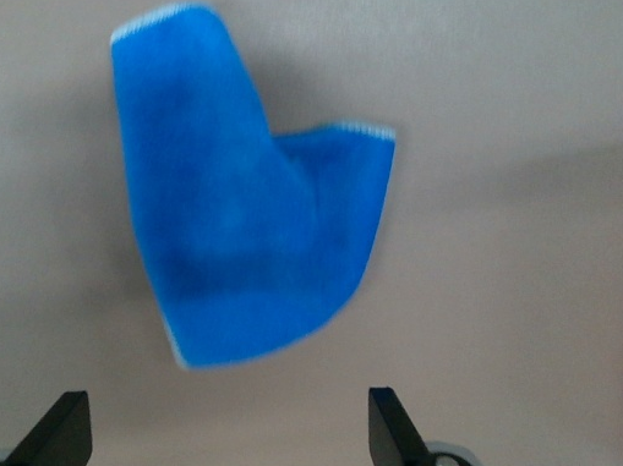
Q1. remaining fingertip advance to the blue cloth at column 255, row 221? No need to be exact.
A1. approximately 0.13 m

